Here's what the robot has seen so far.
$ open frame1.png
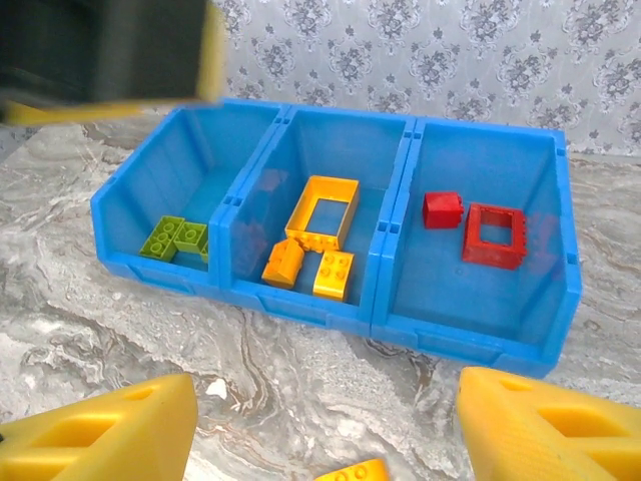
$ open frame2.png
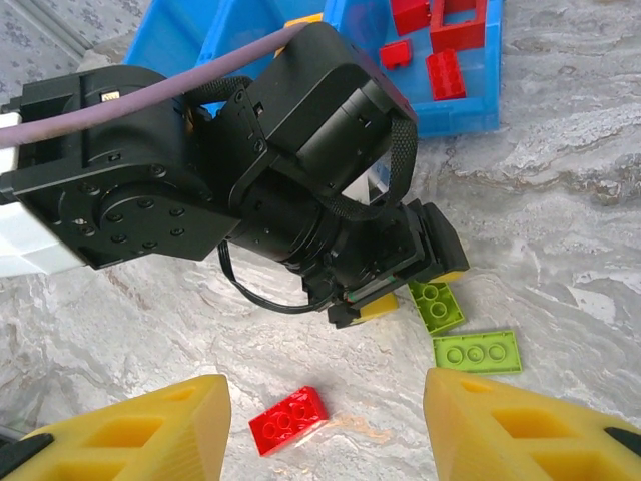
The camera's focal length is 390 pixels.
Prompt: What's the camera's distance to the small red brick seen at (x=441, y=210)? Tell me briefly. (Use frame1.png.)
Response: Estimated at 45 cm.

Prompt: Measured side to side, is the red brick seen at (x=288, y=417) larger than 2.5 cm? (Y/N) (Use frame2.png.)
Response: Y.

